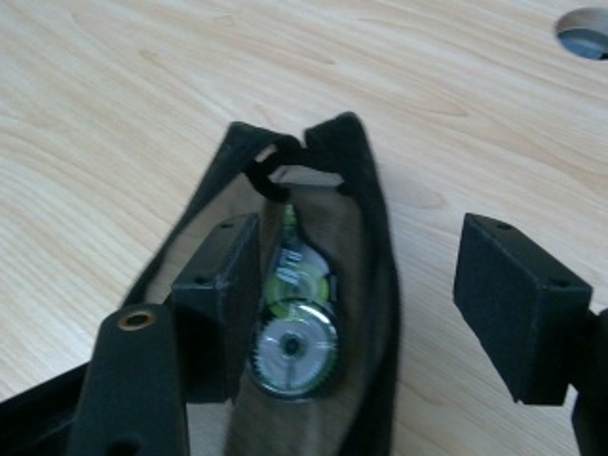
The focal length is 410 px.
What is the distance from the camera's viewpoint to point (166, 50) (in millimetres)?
320

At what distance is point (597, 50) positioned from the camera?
10.45 inches

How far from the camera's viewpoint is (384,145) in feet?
0.827

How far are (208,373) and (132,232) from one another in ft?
0.650

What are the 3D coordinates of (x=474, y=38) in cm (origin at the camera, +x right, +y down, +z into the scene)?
(11.7, -13.0, 27.9)

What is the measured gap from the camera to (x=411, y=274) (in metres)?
0.215

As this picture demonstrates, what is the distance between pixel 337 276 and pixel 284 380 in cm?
6.0

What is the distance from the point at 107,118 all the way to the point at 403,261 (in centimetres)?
22.9

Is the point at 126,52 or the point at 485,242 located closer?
the point at 485,242

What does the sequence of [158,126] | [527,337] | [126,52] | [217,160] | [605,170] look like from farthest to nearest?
[126,52]
[158,126]
[605,170]
[217,160]
[527,337]

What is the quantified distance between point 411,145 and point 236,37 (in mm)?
164

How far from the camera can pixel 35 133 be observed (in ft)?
0.990

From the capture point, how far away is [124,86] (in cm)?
31.0

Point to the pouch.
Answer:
(369, 190)

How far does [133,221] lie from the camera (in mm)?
256

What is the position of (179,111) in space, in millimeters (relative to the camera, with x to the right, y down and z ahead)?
(-86, -81, 290)

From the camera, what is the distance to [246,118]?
278mm

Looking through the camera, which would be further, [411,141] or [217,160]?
[411,141]
